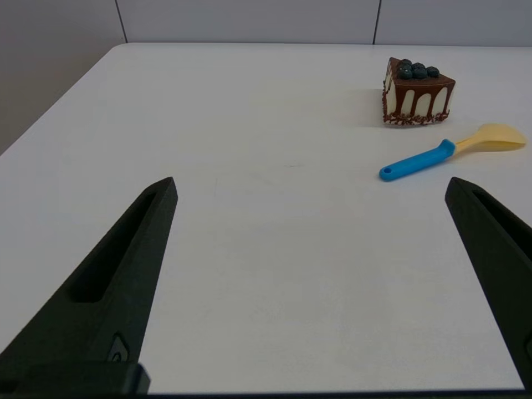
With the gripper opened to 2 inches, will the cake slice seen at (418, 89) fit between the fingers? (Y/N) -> N
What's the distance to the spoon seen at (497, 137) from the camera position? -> 34.7 centimetres
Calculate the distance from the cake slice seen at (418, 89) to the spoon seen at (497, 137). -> 9.0 centimetres
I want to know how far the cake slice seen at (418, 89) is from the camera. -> 35.8 centimetres
